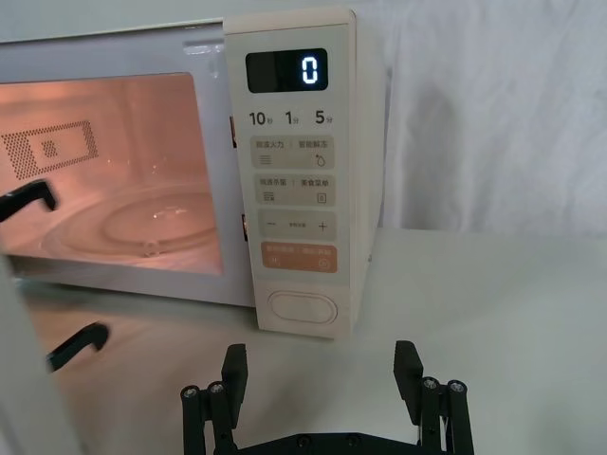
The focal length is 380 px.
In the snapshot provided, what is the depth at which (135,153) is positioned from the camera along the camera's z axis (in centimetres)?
60.8

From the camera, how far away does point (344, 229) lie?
267 mm

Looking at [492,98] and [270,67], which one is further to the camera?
[492,98]

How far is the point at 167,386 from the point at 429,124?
48.2 cm

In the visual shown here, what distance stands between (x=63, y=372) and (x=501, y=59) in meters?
0.610

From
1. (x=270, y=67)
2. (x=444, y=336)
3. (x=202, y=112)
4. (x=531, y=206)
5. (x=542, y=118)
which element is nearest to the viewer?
(x=270, y=67)

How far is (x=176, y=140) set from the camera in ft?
1.987

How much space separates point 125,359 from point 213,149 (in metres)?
0.196

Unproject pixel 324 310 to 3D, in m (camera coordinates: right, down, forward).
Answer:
(0.018, 0.065, 0.300)

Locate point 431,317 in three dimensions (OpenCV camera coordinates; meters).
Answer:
(0.121, 0.083, 0.353)

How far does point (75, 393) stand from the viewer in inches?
11.19

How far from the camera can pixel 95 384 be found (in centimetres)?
29.2

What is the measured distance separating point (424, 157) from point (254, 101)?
1.300ft

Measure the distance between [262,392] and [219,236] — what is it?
124 mm

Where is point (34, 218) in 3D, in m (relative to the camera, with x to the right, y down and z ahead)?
(-0.338, -0.014, 0.466)

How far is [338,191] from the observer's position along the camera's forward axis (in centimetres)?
25.7

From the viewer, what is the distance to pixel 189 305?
38.1cm

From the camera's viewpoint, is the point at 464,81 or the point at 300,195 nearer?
the point at 300,195

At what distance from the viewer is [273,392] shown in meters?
0.278

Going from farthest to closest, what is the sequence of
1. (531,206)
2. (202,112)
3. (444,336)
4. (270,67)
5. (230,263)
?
(531,206) > (444,336) > (230,263) > (202,112) > (270,67)

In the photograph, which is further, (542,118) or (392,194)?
(392,194)

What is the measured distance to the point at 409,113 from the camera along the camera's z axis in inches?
21.77

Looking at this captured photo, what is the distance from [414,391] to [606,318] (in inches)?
11.75
